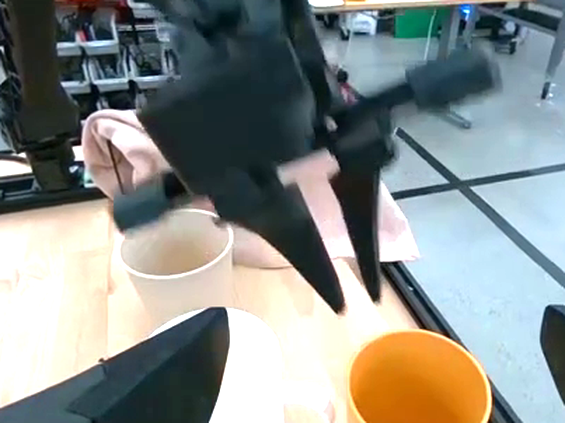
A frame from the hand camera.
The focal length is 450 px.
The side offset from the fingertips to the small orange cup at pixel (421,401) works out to 4 centimetres right.
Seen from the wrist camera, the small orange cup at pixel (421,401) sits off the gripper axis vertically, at 14 centimetres down.
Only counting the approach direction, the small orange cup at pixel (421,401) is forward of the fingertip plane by 14 centimetres.
